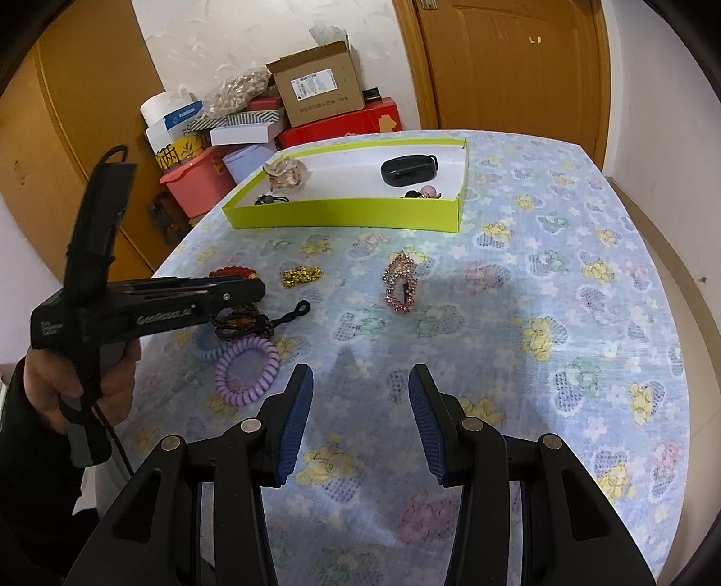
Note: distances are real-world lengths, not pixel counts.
- point-to-point distance the spot at <401, 317>–the spot at <391, 420>: 68 millimeters
- point-to-point distance the spot at <207, 233>–the spot at <488, 431>: 399 millimeters
- point-to-point distance the spot at <533, 274>–the spot at <236, 207>: 309 millimeters
